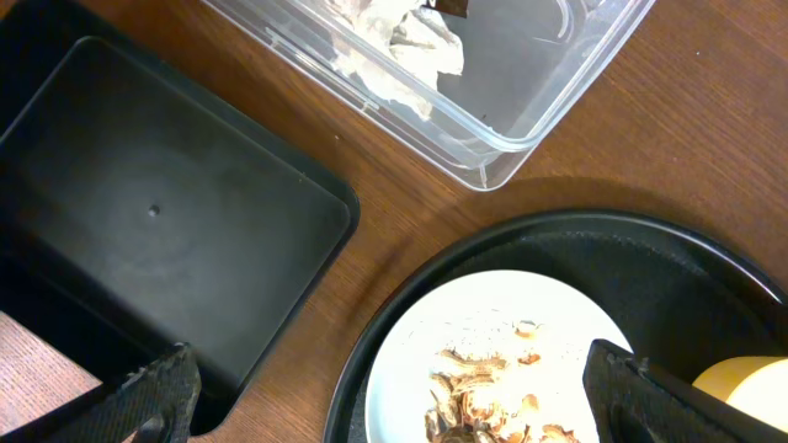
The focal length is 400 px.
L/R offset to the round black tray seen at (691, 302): Right 216mm
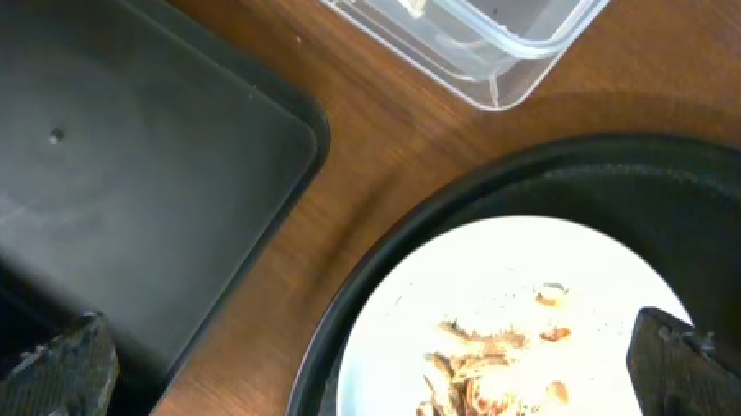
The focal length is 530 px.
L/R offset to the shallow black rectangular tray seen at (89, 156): Left 159mm
